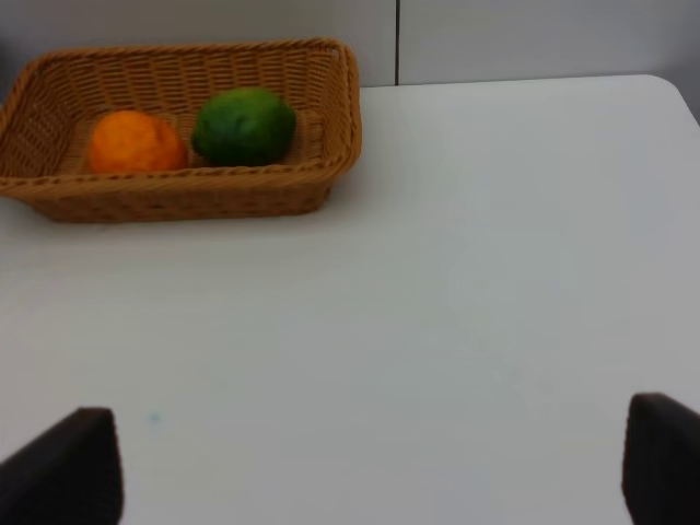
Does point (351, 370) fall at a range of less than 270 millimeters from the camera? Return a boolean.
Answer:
False
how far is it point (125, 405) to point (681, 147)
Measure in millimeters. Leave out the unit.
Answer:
511
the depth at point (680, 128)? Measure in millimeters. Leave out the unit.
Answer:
621
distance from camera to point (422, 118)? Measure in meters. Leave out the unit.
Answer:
0.644
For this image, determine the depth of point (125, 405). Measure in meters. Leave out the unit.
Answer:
0.436
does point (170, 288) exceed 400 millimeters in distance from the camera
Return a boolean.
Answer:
True
